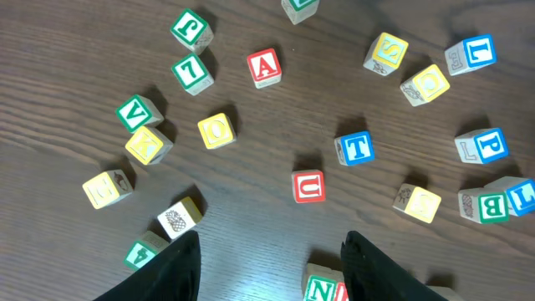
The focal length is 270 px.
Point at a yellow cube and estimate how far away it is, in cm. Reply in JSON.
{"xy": [218, 134], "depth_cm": 28.0}
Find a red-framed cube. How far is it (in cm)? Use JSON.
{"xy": [262, 61], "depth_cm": 27.9}
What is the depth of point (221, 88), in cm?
31.0
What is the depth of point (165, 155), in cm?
31.0
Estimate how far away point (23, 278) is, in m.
0.312
